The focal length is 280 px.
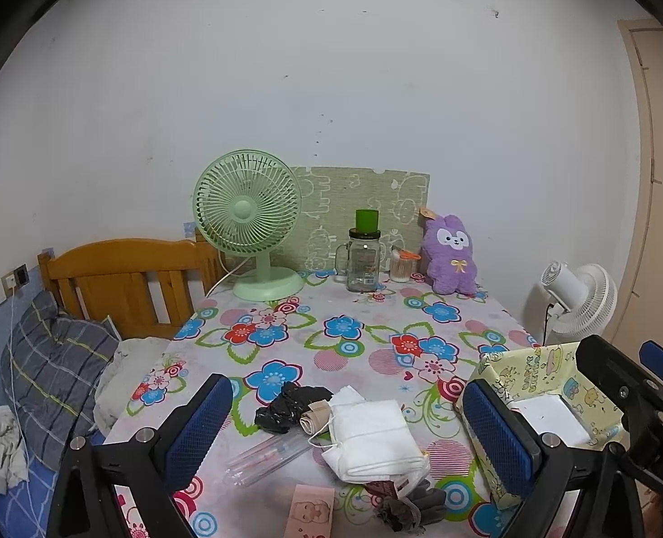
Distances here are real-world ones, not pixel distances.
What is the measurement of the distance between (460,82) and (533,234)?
534 millimetres

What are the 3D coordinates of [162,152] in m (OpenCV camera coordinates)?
(-0.489, -0.351, 0.648)

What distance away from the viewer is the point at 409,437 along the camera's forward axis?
201mm

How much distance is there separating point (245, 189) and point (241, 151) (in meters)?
0.08

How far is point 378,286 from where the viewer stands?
67.8 centimetres

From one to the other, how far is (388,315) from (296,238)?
1.125ft

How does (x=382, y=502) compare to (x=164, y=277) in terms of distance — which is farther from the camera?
(x=164, y=277)

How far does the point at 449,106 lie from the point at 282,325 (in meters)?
0.70

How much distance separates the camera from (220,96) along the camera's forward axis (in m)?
0.61

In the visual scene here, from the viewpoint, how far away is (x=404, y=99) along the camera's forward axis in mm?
620

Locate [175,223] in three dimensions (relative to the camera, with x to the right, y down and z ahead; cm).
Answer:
(-45.8, -14.2, 72.3)

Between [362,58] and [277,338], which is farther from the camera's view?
[362,58]

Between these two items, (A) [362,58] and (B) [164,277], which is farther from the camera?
(B) [164,277]

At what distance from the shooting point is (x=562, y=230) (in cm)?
72.6

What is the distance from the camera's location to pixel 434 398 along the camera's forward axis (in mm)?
328

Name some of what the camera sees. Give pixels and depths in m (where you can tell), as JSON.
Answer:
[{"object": "grey glove", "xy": [411, 508], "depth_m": 0.158}, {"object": "folded white cloth", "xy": [372, 428], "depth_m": 0.210}, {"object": "clear tube", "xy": [264, 456]}, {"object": "yellow box", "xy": [523, 374], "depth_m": 0.272}, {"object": "table", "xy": [352, 316], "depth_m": 0.544}, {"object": "pink packet", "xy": [309, 521], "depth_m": 0.171}]

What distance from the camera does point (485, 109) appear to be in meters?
0.61

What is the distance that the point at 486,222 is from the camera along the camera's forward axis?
731 millimetres
